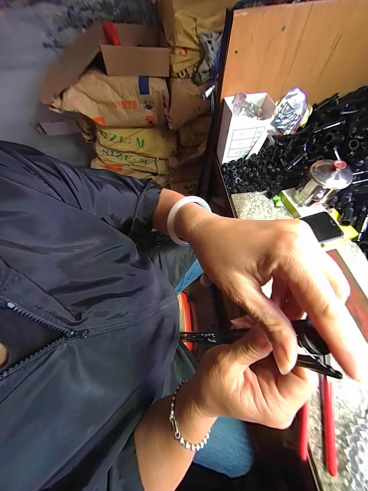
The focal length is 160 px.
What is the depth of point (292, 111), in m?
0.455
